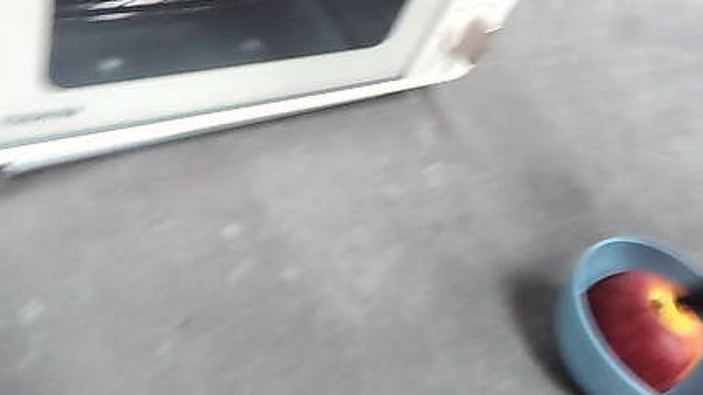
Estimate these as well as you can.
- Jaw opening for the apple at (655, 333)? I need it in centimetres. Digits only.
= 4.8
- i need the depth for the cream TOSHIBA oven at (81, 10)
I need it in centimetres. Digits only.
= 33.5
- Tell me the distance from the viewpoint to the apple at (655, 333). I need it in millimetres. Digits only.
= 426
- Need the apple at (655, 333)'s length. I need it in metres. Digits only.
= 0.068
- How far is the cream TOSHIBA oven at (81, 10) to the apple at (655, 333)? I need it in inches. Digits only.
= 13.6
